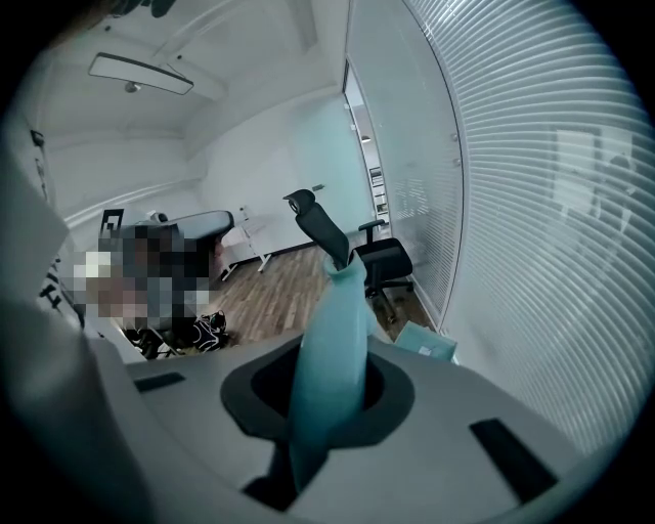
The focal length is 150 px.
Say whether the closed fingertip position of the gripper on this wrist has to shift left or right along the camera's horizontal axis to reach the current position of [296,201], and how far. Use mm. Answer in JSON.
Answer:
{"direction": "left", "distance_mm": 212}

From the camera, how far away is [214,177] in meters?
2.337

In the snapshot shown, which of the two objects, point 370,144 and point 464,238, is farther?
point 370,144

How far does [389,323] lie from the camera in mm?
1150

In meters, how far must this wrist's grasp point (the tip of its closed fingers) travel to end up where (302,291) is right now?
1.869

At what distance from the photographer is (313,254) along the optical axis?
2.713m

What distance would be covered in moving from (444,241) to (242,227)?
2.539 metres

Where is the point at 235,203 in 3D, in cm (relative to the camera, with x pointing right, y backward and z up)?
(-175.4, -258.9, 102.3)

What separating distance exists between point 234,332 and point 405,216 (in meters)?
2.161

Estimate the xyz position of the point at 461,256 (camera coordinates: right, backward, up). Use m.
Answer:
(0.641, -0.606, 0.002)

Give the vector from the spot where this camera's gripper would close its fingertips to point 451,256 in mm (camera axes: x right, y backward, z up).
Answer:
(664, -582, 55)

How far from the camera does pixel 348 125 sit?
1935mm

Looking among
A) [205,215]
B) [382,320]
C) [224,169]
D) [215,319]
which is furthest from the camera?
[224,169]

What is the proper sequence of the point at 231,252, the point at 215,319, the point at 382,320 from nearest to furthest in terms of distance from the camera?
the point at 382,320
the point at 215,319
the point at 231,252

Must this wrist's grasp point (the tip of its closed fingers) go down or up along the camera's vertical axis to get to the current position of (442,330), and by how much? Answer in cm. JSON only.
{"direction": "down", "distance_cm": 45.1}

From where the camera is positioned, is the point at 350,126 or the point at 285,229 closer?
the point at 350,126

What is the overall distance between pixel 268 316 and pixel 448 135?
207.4 centimetres

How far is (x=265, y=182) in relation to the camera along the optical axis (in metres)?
2.410

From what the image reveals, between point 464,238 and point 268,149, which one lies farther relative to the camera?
point 268,149

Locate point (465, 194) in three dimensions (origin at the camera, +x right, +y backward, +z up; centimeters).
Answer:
(55.9, -47.9, 25.3)

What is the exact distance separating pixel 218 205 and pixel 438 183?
3433mm

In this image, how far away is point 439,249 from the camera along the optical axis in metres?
0.804

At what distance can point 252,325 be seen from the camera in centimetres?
157.1

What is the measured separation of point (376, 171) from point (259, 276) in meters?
2.755

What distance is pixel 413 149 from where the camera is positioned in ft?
2.432

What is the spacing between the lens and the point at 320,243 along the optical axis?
0.998m

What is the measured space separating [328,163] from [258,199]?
137.4cm
